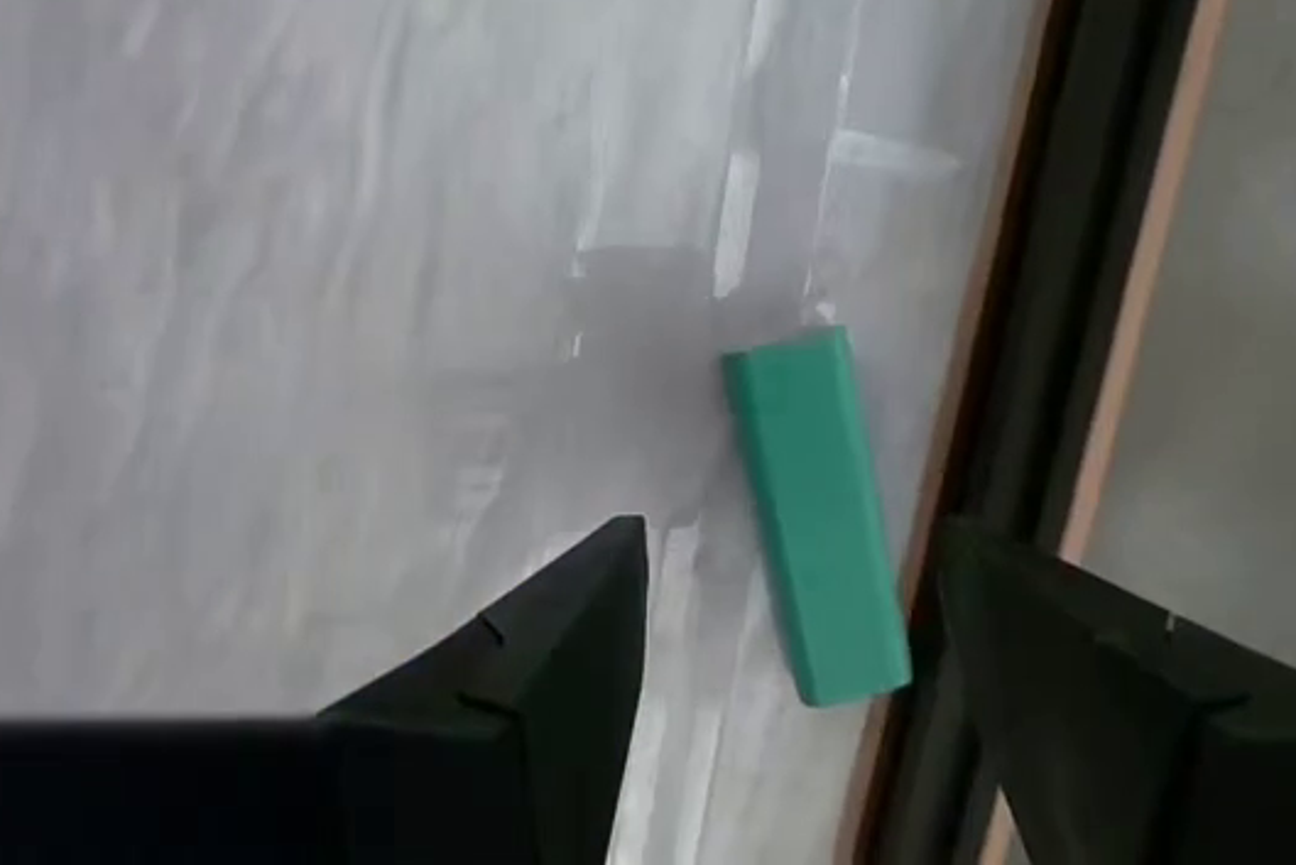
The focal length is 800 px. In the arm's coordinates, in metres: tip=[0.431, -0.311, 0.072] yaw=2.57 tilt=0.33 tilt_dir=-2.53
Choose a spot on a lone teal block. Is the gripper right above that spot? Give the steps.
Lone teal block: pixel (819, 515)
Where the gripper would land: (714, 490)
Error right in the image ≈ 0.019 m
Error up in the image ≈ -0.004 m
Image right, in the arm's axes = (cos(yaw), sin(yaw)) = (cos(2.57), sin(2.57)) = (-0.841, 0.541)
Image up, in the arm's axes = (-sin(yaw), cos(yaw)) = (-0.541, -0.841)
Move = error right × image right + error up × image up = 0.019 × (-0.841, 0.541) + (-0.004) × (-0.541, -0.841) = (-0.014, 0.014) m
Goal = tip + move = (0.431, -0.311) + (-0.014, 0.014) = (0.417, -0.297) m
Length of the move = √((-0.014)² + 0.014²) = 0.01980 m
Lined up (within 0.02 m)? 0.01980 < 0.02, so yes
